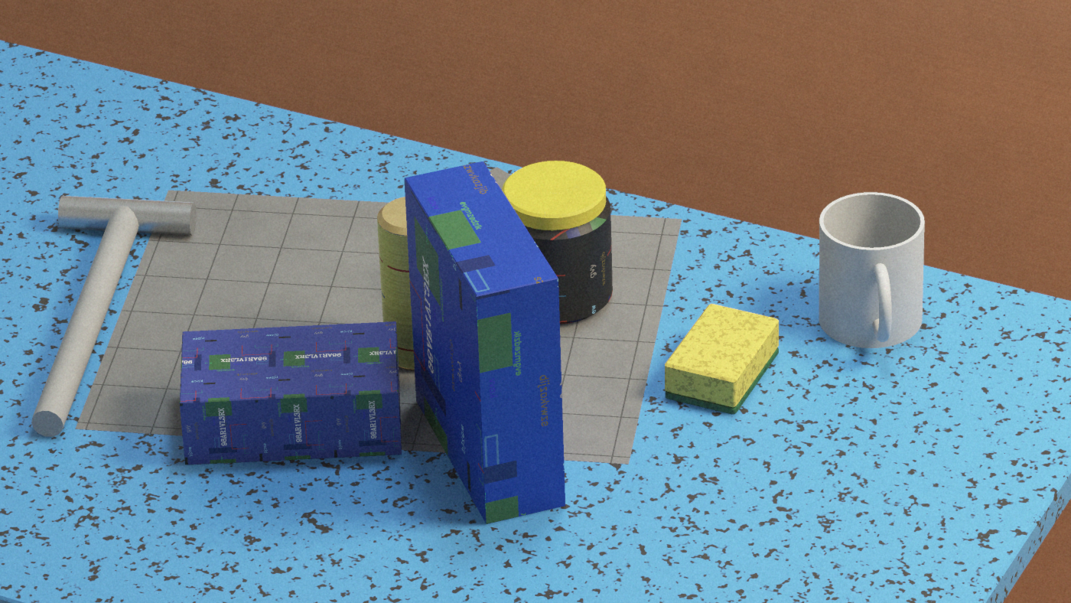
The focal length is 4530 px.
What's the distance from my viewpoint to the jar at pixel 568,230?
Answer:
Around 354cm
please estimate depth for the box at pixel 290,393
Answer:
Around 342cm
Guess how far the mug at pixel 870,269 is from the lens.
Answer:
Around 351cm
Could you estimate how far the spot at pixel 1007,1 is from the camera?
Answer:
Around 382cm
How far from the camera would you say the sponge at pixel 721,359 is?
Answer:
Around 349cm
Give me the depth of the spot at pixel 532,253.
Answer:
Around 330cm
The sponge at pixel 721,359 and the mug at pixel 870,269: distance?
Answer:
Around 14cm
